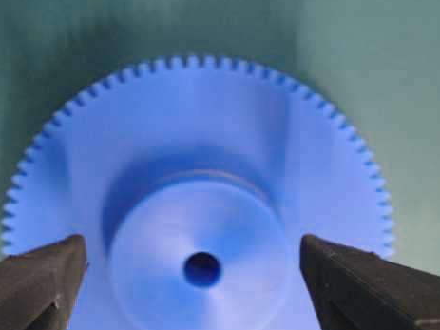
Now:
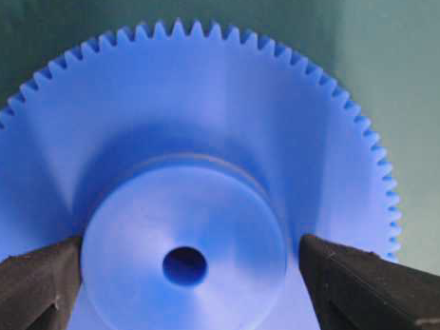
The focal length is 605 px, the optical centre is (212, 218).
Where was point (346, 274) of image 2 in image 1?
on the gripper
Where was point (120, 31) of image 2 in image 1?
[143, 65]
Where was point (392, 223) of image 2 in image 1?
[386, 231]
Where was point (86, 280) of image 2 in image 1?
[114, 283]
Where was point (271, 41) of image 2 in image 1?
[275, 71]
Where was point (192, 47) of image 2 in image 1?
[206, 77]
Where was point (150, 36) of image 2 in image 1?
[169, 68]
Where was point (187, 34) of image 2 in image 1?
[201, 66]
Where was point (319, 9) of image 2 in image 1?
[317, 42]
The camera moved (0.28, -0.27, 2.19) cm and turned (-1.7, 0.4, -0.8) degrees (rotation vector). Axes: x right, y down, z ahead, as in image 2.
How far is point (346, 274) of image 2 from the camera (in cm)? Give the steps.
In image 1: it moves with the camera, so can't triangulate
Estimated depth ≈ 13.0 cm
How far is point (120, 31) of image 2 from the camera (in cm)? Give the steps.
In image 1: (143, 65)
Lens distortion: small
Corrected for the turn = (143, 65) rotated by (1.7, -0.4, 0.8) degrees = (140, 45)
Shift in x = 140 - 120 = 20 px
Pixels from centre = 140 - 212 = -72 px
Depth = (focal length × move right - pixels from centre × move ahead) / shift = (605 × 0.28 - (-72) × 2.19) / 20 = (169.4 - (-157.68)) / 20 = 327.08 / 20 = 16.4 cm
